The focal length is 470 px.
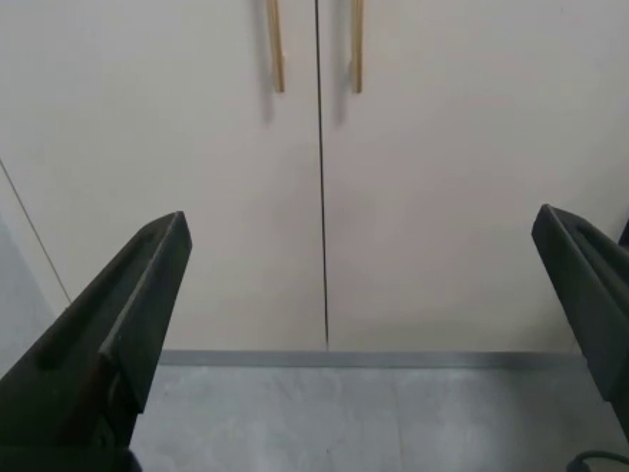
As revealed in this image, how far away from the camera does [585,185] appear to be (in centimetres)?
57.6

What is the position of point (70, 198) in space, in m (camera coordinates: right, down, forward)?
(-0.325, -0.049, 0.625)

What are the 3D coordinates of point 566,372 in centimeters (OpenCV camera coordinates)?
(47.7, 25.8, 85.0)

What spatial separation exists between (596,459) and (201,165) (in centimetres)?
77.5

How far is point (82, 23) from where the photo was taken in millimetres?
494

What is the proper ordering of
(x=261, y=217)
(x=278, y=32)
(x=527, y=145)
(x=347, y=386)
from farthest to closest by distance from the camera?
(x=347, y=386) → (x=261, y=217) → (x=527, y=145) → (x=278, y=32)

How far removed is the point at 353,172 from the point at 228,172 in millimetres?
158

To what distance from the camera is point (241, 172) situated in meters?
0.592

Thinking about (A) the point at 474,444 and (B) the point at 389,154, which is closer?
(B) the point at 389,154

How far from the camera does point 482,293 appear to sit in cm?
69.5

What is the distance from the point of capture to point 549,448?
748 mm

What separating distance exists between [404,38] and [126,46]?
11.71 inches

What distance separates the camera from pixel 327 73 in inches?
20.22

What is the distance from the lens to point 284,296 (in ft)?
2.356

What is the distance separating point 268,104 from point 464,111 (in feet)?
0.741

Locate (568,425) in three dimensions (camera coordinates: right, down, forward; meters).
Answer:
(0.441, 0.329, 0.776)

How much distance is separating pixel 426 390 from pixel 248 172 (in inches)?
20.71

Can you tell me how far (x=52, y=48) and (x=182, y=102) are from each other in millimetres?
146

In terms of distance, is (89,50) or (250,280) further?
(250,280)

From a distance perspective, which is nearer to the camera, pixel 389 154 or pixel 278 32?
pixel 278 32

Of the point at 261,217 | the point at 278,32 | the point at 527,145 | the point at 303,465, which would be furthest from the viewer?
the point at 303,465

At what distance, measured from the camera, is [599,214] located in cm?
59.8

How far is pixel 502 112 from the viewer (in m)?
0.528
